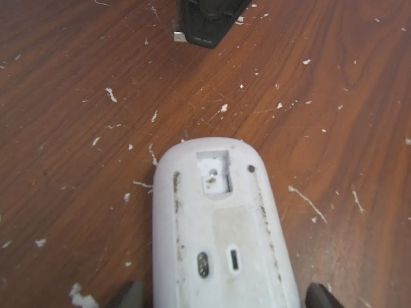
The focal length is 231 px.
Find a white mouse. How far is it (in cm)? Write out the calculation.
Position in the image: (221, 236)
Edge pixels: (152, 242), (284, 240)
Size in the image = √((284 - 152)² + (242 - 240)²) = 132 px
Actual size ≈ 5.4 cm
Depth = focal length · actual size / size in the image = 231 · 5.4 / 132 = 9.5 cm
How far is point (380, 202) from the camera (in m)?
0.137
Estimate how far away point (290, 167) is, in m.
0.139
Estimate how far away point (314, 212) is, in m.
0.129
